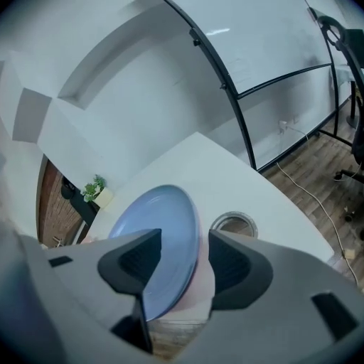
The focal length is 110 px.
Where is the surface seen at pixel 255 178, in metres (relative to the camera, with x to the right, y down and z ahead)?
(0.129, -0.005, 0.169)

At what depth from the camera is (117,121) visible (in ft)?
1.955

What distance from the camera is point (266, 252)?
2.13 inches

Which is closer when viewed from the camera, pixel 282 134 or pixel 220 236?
pixel 220 236

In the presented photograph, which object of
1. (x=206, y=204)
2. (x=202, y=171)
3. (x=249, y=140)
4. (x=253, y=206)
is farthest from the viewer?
(x=249, y=140)

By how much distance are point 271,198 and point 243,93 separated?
17.61 inches

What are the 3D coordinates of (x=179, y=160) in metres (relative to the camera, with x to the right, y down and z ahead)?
(-0.010, -0.083, 0.404)

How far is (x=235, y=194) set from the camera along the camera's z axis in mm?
174

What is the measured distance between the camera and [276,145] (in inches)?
30.60

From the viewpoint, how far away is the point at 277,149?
0.795 meters

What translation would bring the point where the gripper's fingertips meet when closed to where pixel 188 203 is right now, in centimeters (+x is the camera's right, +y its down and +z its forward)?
(1.3, -1.5, 6.8)

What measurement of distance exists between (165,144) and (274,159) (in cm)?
72.4

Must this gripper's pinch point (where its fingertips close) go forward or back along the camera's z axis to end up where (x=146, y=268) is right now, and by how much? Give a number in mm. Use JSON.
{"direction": "back", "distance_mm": 22}

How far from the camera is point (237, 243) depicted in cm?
7.1

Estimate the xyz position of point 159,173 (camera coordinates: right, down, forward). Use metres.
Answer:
(-0.091, -0.036, 0.431)

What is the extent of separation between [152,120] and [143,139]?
0.470 feet

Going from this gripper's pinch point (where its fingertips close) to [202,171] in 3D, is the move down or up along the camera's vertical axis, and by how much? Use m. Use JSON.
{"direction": "up", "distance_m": 0.079}

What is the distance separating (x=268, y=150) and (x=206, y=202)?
1006 mm

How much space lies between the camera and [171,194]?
0.720 feet

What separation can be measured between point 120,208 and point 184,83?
76.6 cm

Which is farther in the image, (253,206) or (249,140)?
(249,140)

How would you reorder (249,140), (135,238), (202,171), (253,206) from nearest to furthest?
(135,238) < (253,206) < (202,171) < (249,140)

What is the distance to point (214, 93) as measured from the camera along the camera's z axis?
0.552 meters

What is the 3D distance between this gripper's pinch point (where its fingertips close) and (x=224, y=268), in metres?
0.058

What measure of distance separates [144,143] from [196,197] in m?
0.633

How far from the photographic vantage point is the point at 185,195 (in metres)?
0.182
